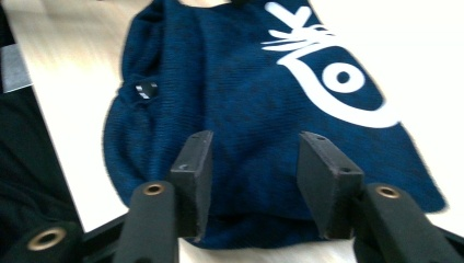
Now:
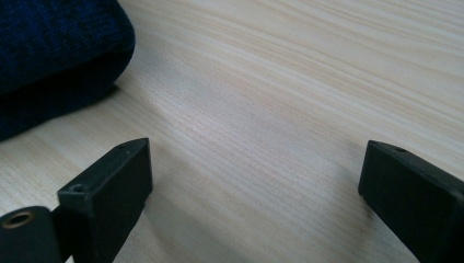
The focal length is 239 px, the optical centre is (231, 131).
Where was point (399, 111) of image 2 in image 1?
out of view
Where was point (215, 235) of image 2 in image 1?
out of view
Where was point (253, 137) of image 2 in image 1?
out of view
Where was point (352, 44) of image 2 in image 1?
out of view
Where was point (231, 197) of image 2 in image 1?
out of view
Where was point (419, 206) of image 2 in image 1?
on the gripper
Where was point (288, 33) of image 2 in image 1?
out of view
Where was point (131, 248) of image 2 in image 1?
out of view
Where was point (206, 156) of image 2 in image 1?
out of view
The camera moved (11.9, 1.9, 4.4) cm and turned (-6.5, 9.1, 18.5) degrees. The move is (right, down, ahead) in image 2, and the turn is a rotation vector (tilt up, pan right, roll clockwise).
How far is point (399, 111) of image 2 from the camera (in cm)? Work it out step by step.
Same point in image 1: out of view, so can't triangulate
Depth by eye ≈ 11.7 cm
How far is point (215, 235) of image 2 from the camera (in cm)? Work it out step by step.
Same point in image 1: out of view, so can't triangulate
Depth by eye ≈ 9.2 cm
